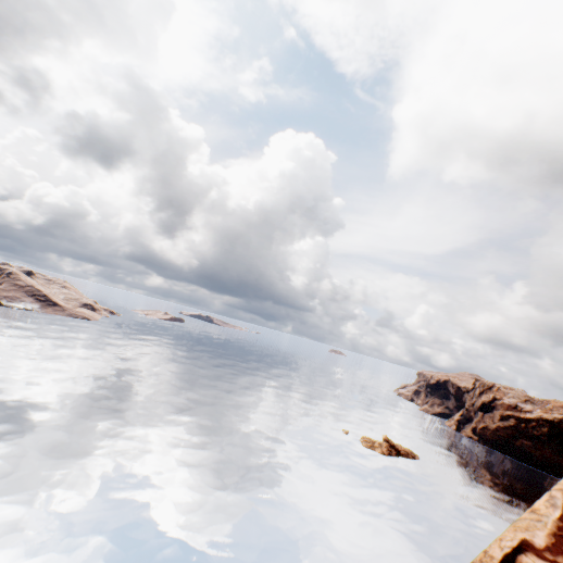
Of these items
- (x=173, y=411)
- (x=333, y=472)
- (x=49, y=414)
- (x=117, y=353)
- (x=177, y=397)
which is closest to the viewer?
(x=49, y=414)

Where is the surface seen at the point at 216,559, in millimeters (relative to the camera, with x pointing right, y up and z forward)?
(-4434, -19419, 25606)

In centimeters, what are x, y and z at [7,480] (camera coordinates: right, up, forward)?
(-2087, -1524, 2831)

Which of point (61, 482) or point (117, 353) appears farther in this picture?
point (117, 353)

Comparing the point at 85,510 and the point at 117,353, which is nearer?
the point at 85,510

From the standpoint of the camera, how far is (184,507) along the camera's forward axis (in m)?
30.6

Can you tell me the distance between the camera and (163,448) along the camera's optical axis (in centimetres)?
4051

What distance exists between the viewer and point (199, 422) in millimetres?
51622

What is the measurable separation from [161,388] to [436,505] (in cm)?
4569

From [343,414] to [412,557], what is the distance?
49.1 m

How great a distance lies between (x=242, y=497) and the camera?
34.5 meters

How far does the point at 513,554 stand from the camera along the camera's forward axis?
30266mm

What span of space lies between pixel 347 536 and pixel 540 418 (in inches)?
2602

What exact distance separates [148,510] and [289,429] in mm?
32905

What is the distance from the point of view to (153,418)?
4839 centimetres

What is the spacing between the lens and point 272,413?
2598 inches

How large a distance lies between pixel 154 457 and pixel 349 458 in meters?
28.8

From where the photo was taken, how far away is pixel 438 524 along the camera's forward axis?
39.1 m

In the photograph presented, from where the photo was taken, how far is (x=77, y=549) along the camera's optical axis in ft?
76.8

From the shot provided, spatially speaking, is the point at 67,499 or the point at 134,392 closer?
the point at 67,499

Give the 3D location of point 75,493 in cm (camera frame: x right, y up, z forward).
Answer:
(-1599, -1660, 2878)

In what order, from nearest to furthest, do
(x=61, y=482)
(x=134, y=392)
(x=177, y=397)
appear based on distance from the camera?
(x=61, y=482) < (x=134, y=392) < (x=177, y=397)

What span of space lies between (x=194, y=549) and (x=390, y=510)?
78.0 ft
